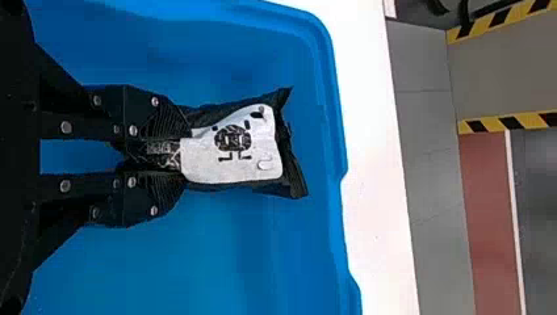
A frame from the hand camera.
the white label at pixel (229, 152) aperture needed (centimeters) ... 4.2
